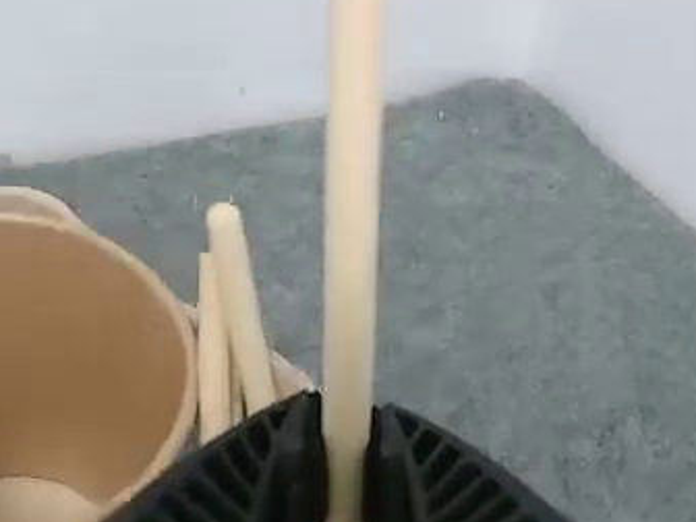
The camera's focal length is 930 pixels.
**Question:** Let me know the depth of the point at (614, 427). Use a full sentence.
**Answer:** The point at (614, 427) lies at roughly 42.9cm from the camera.

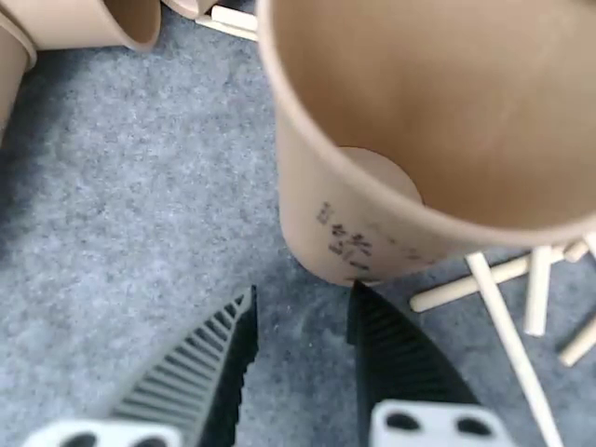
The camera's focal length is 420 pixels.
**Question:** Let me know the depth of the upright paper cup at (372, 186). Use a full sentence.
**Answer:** The upright paper cup at (372, 186) lies at roughly 5.2cm from the camera.

